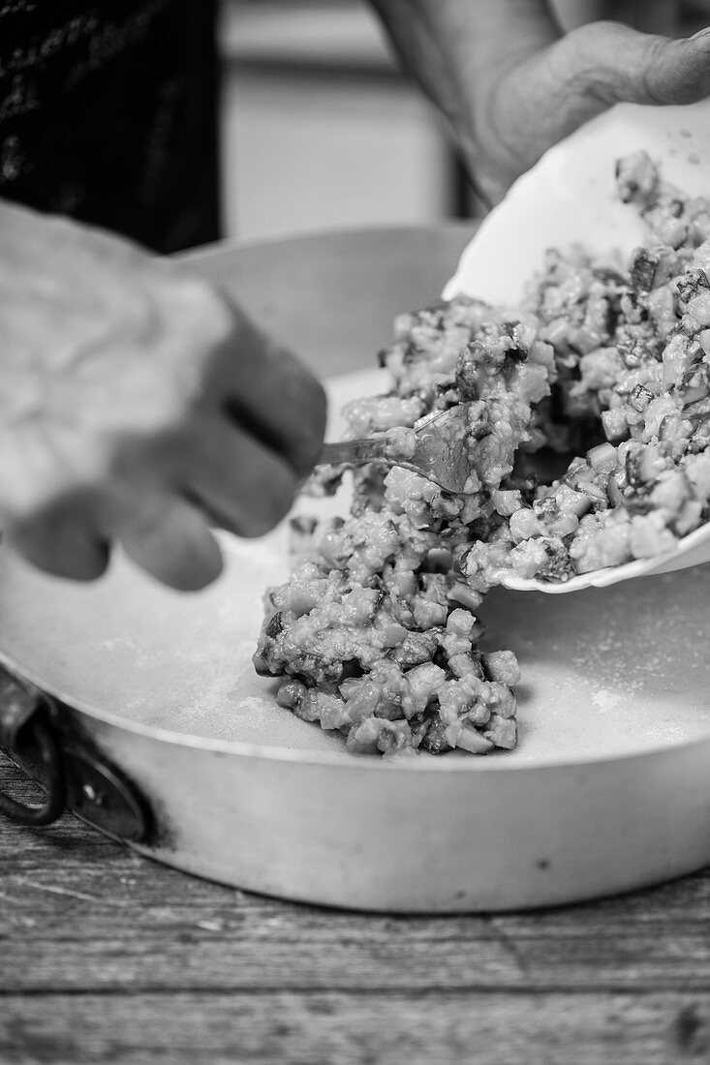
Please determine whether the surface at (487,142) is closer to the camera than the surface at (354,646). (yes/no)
no
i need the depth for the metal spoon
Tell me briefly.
Close to 943mm.
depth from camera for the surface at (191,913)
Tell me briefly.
About 844mm.
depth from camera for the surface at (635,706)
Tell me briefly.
Roughly 955mm from the viewpoint.
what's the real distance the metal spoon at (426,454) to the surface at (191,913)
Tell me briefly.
Around 261mm, point to point.
